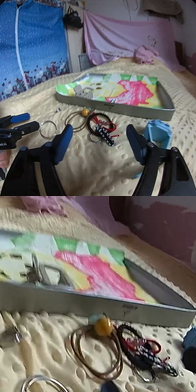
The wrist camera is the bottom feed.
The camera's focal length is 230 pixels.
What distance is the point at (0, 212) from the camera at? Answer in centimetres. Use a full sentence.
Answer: In camera coordinates, the point at (0, 212) has a depth of 82.6 centimetres.
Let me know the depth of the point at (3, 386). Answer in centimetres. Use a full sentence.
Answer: The photo places the point at (3, 386) at a depth of 12.2 centimetres.
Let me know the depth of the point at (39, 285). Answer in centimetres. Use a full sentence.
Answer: The camera sees the point at (39, 285) at a depth of 21.1 centimetres.
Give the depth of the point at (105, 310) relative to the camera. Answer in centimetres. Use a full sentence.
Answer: The photo places the point at (105, 310) at a depth of 25.0 centimetres.
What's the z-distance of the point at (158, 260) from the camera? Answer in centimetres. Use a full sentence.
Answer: Judging by eye, the point at (158, 260) is 122.6 centimetres from the camera.
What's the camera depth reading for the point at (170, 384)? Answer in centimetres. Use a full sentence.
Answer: The camera sees the point at (170, 384) at a depth of 20.6 centimetres.
